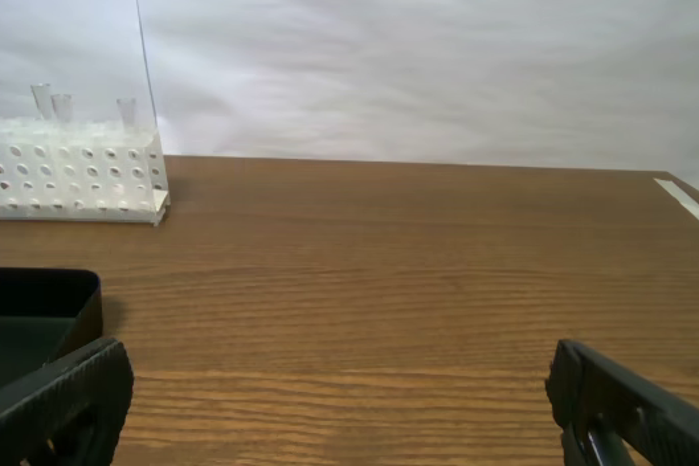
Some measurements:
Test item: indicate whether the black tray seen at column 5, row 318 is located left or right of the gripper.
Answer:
left
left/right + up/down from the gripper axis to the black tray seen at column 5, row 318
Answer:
10.2 inches left, 5.6 inches down
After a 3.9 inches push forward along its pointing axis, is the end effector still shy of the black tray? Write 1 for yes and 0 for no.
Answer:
1
